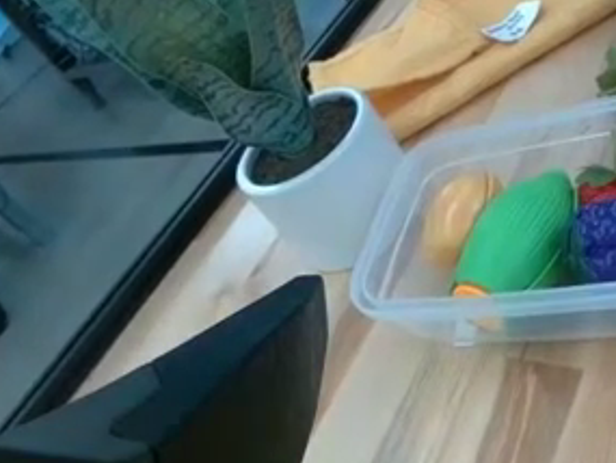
Pixel (340, 234) appears at a camera distance of 17.0 inches.
The nearer to the camera, of pixel (240, 11) and pixel (1, 180), is pixel (240, 11).
The distance from pixel (29, 254) to pixel (340, 234) is 118.4 inches.
When pixel (295, 1) and pixel (109, 126) are compared by camera distance, the farther is pixel (109, 126).
The actual distance between pixel (109, 126) and pixel (240, 11) is close to 142.6 inches.
